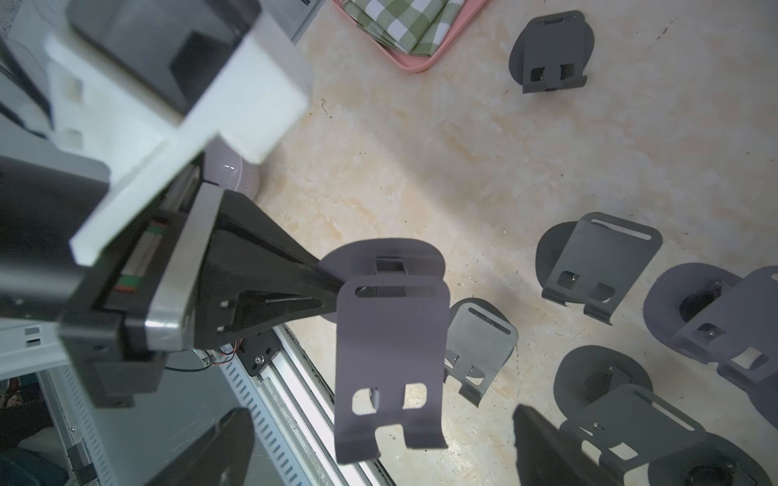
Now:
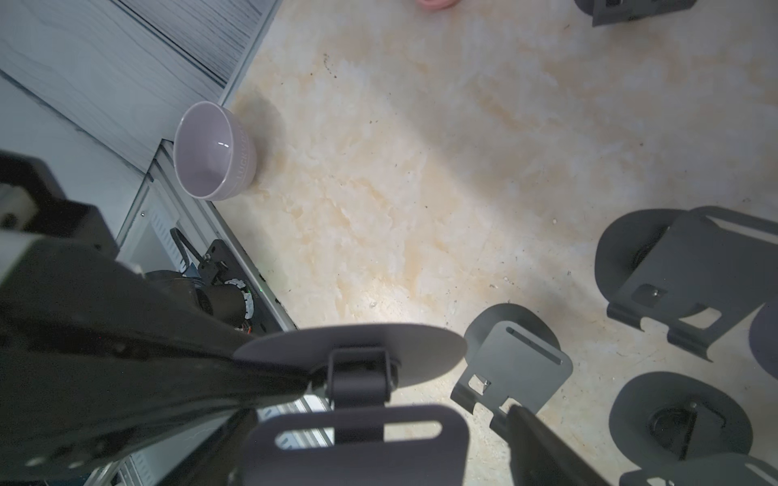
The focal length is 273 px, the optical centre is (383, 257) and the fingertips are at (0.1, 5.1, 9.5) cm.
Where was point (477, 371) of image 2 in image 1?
[449, 348]
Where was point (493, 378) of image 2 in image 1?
[460, 352]
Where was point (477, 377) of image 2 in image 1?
[448, 353]
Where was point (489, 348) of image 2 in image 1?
[456, 327]
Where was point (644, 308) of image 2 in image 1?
[565, 290]
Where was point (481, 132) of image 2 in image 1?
[448, 163]
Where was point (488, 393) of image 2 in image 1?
[457, 365]
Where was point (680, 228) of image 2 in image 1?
[582, 228]
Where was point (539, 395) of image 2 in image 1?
[495, 362]
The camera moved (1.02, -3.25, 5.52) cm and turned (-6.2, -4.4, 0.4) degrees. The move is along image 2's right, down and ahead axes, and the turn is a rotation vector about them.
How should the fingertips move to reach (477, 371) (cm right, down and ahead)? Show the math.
In image 1: (449, 348)
Lens distortion: small
Corrected for the turn = (449, 348) rotated by (6.2, 4.4, -0.4) degrees = (470, 317)
Parallax in y = 317 − 371 = -54 px
Pixels from centre = 317 − 257 = 60 px
Depth = (focal length × move down − pixels from centre × move ahead) / parallax = (273 × (-3.25) − 60 × 5.52) / (-54) = (-887.25 − 331.2) / (-54) = -1218.45 / (-54) = 22.6 cm
Right of the camera ≈ 7.8 cm
Down from the camera ≈ 8.7 cm
Offset = (right, down, depth) − fingertips = (7.8, 8.7, 22.6) − (0.1, 5.1, 9.5) = (7.7, 3.6, 13.1) cm
Would closing now pinch that exact spot? no
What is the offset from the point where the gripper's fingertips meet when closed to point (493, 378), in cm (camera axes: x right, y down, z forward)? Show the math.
In image 1: (460, 352)
Lens distortion: small
Corrected for the turn = (460, 352) rotated by (6.2, 4.4, -0.4) degrees = (481, 321)
Parallax in y = 321 − 378 = -57 px
Pixels from centre = 321 − 257 = 64 px
Depth = (focal length × move down − pixels from centre × move ahead) / parallax = (273 × (-3.25) − 64 × 5.52) / (-57) = (-887.25 − 353.28) / (-57) = -1240.53 / (-57) = 21.8 cm
Right of the camera ≈ 8.8 cm
Down from the camera ≈ 8.9 cm
Offset = (right, down, depth) − fingertips = (8.8, 8.9, 21.8) − (0.1, 5.1, 9.5) = (8.7, 3.8, 12.3) cm
Would closing now pinch that exact spot? no
